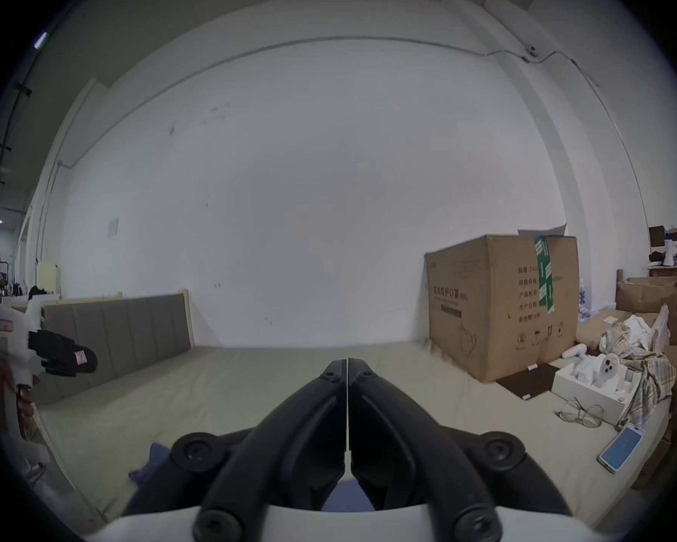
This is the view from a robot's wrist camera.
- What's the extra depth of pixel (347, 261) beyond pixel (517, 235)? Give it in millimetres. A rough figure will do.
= 643
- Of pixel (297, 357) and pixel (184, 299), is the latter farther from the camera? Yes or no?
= yes
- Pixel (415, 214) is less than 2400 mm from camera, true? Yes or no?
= yes
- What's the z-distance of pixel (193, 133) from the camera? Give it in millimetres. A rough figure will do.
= 1281
